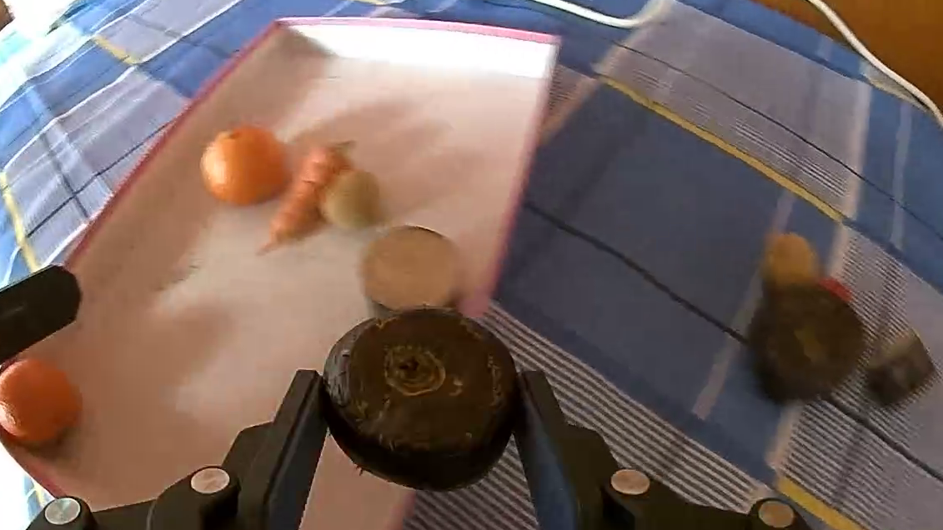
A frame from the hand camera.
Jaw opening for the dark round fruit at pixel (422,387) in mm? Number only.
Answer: 42
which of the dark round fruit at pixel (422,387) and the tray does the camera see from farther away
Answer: tray
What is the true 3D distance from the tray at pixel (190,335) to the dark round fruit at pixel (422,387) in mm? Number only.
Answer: 135
